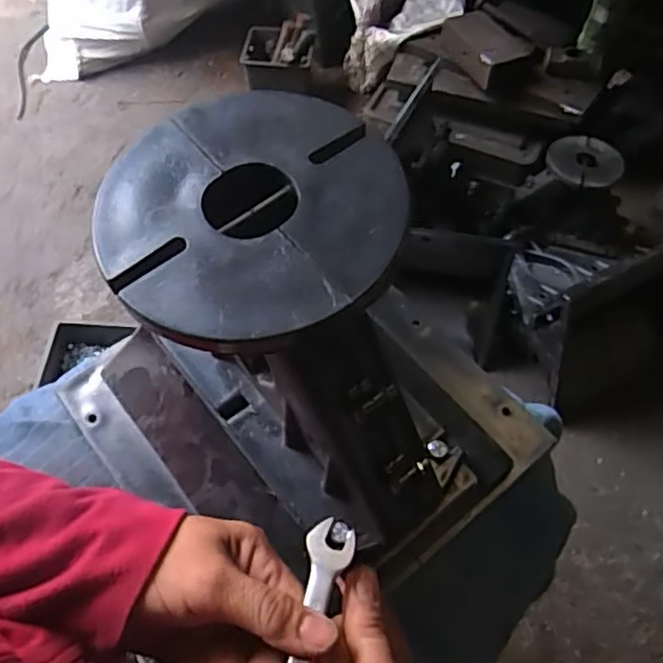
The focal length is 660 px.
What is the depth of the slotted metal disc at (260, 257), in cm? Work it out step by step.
Endpoints: (92, 222), (408, 222)
Real size ≈ 11.9 cm
Apparent size = 408 - 92 = 316 px
Distance = focal length * real size / apparent size = 660 * 11.9 / 316 = 24.9 cm
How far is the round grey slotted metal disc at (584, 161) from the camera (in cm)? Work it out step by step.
Endpoints: (545, 156), (624, 167)
Real size ≈ 12.9 cm
Apparent size = sqrt((624 - 545)^2 + (167 - 156)^2) = 80 px
Distance = focal length * real size / apparent size = 660 * 12.9 / 80 = 106.4 cm
